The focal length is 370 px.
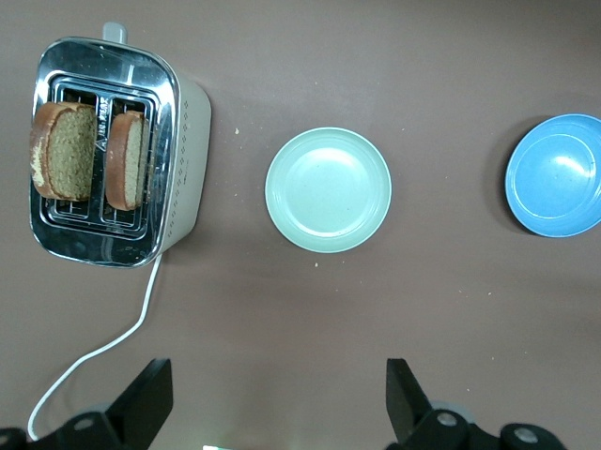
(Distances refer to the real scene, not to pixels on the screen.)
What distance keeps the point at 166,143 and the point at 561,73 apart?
60.8 cm

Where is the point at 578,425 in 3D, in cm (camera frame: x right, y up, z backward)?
(53.5, -38.2, -70.3)

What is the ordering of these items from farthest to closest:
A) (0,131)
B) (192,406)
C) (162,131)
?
(192,406) → (0,131) → (162,131)

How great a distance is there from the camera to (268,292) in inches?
24.70

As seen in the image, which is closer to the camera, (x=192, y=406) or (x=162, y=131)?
(x=162, y=131)

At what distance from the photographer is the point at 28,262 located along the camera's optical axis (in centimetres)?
60.3

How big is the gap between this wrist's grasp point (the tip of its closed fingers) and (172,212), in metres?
0.326

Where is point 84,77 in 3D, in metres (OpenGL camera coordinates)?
(-0.230, 0.160, -0.380)

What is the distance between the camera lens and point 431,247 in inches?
24.54

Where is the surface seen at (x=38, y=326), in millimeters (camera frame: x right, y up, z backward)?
(-459, -170, -626)

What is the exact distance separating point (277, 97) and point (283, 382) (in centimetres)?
49.7

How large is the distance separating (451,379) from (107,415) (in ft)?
2.265

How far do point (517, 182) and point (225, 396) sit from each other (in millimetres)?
631

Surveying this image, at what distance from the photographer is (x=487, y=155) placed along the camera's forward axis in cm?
59.6

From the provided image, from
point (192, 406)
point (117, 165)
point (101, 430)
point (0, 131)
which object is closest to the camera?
point (101, 430)

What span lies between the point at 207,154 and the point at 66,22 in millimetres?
276

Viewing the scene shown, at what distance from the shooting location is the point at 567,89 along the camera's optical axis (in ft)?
1.903

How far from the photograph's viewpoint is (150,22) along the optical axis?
21.18 inches

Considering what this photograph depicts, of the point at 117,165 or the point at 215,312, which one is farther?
the point at 215,312

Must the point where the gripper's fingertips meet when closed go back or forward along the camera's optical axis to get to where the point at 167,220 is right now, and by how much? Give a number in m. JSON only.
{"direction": "forward", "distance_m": 0.269}

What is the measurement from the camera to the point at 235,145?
57.8 centimetres

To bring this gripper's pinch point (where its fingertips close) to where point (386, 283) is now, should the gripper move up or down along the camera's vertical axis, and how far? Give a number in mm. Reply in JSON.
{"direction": "down", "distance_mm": 33}

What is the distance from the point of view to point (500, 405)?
688mm

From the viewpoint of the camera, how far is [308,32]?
21.64 inches

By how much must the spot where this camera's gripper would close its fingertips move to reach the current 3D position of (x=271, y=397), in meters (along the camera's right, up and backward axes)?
(-0.048, -0.248, -0.503)

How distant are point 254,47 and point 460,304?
551 mm

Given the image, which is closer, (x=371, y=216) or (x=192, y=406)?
(x=371, y=216)
